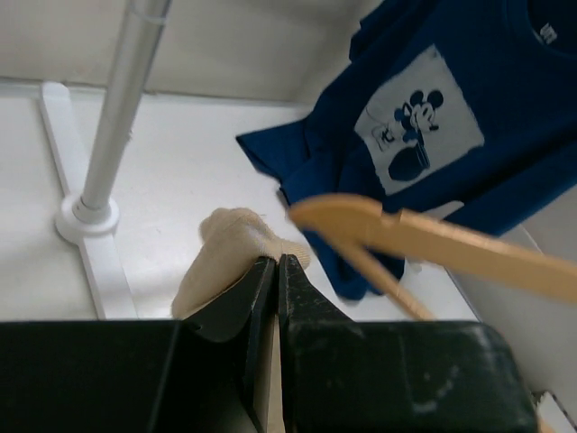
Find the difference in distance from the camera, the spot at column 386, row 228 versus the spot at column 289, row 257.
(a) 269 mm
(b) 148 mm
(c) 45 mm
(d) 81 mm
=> c
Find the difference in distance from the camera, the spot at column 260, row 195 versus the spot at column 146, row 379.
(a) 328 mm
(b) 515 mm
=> b
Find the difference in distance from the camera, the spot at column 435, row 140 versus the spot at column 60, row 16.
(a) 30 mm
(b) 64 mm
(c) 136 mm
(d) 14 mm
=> c
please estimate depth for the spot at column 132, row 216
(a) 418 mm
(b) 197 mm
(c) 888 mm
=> a
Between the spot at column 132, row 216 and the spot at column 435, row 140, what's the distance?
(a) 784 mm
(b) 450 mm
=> b
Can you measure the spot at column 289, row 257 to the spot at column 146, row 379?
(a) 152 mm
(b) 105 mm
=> b
